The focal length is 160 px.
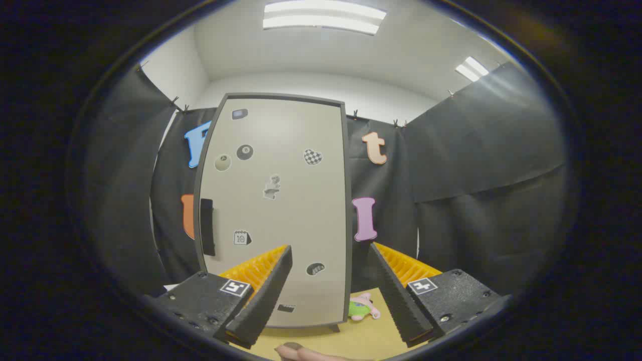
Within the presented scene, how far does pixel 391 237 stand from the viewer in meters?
1.098

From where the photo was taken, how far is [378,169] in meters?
1.274

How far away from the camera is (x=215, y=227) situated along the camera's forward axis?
29.3 cm

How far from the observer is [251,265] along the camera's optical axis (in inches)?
3.83

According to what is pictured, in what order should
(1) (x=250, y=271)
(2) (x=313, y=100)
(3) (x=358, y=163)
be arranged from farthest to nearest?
1. (3) (x=358, y=163)
2. (2) (x=313, y=100)
3. (1) (x=250, y=271)

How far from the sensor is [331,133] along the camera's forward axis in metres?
0.417

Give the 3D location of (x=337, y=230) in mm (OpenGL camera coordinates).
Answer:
(28, -117, -375)

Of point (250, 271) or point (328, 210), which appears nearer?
point (250, 271)

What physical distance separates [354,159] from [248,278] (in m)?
1.249

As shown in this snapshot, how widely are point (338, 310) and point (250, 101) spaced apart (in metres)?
0.715

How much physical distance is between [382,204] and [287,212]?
1.006 m

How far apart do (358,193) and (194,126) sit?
1.467m

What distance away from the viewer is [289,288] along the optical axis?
31.3cm

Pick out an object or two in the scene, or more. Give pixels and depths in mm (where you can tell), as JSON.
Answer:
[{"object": "shoe cabinet door", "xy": [274, 210], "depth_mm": 342}, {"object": "calendar sticker", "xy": [242, 237], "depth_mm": 309}, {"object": "tan floor", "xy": [351, 341]}]

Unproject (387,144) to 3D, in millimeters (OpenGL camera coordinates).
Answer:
(510, 404, -1258)

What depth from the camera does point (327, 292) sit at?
0.336 meters

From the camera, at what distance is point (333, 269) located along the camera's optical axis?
0.354 metres

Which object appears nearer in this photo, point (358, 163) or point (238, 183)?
point (238, 183)
